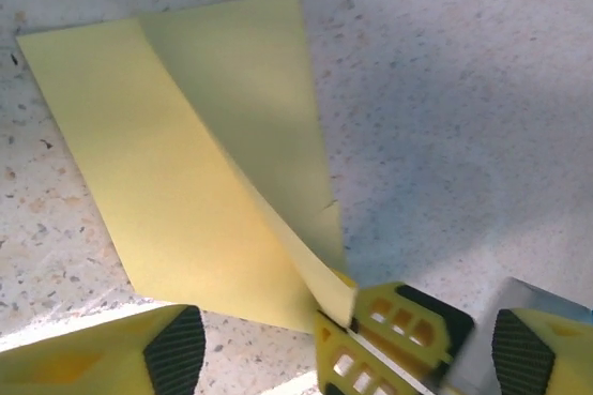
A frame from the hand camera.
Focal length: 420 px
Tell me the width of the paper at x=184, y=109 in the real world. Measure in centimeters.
9.4
